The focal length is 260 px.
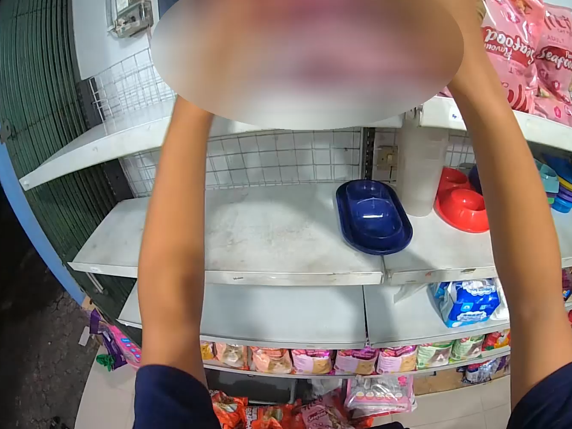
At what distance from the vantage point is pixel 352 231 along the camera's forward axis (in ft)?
1.736

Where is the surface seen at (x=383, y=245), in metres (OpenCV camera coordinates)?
(0.191, 0.061, 0.492)

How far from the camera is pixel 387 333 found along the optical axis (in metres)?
0.631

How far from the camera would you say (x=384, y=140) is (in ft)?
2.384

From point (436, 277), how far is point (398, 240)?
110 millimetres

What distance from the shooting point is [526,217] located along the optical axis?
142 mm

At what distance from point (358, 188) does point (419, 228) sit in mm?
176

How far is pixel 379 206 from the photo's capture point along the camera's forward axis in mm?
543

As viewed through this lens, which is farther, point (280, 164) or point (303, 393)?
point (303, 393)

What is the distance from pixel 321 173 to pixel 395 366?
2.298 feet

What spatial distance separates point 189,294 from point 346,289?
61.0cm

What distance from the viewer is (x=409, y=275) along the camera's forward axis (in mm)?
428

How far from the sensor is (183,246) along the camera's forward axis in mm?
207

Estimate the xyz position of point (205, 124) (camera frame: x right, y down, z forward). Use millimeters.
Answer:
(-67, -74, 200)

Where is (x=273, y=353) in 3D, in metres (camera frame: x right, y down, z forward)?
(-0.054, 0.462, 0.794)

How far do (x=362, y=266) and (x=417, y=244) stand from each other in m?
0.132

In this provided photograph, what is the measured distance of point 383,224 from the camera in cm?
51.6

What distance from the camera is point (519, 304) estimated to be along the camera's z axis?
0.170m

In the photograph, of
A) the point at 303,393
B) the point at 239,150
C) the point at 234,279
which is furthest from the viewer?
the point at 303,393

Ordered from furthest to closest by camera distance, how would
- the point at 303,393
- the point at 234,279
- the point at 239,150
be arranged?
the point at 303,393
the point at 239,150
the point at 234,279

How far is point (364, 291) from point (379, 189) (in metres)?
0.336

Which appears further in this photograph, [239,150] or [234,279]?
[239,150]
